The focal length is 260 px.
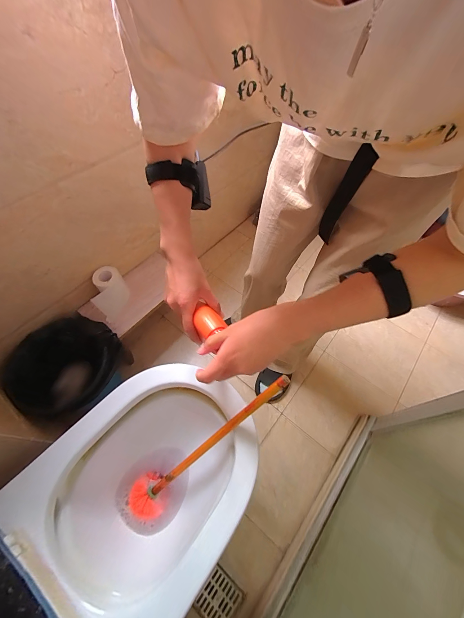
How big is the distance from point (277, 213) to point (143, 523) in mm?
725

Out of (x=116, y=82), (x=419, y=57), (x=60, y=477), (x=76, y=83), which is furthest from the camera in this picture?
(x=116, y=82)

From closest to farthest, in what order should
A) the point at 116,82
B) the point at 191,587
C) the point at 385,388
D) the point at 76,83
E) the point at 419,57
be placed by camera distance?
the point at 419,57, the point at 191,587, the point at 76,83, the point at 116,82, the point at 385,388

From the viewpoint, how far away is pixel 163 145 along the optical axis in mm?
349

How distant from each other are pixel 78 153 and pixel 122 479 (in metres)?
0.76

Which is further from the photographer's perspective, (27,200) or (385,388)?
(385,388)

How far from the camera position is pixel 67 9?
0.46 meters

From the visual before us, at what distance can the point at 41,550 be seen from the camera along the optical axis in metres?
0.42

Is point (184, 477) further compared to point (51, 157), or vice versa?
point (184, 477)

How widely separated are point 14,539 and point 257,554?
2.058ft

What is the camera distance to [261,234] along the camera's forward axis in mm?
581

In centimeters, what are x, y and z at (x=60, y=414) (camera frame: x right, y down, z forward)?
(-46.9, 29.0, 71.5)

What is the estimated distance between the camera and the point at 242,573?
0.72m

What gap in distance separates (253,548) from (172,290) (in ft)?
2.69

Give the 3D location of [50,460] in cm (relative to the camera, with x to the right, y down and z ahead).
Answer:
(-33.7, 28.2, 48.7)

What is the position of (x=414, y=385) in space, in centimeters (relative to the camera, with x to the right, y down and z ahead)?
(68.8, 28.9, 98.8)

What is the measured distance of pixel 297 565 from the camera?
0.65 meters

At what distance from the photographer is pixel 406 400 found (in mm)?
954

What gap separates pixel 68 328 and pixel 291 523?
87.9 cm

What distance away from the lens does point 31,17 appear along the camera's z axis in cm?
43.2

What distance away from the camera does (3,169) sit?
49.4cm

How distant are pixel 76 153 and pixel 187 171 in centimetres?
40.2

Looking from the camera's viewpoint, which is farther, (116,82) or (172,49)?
(116,82)
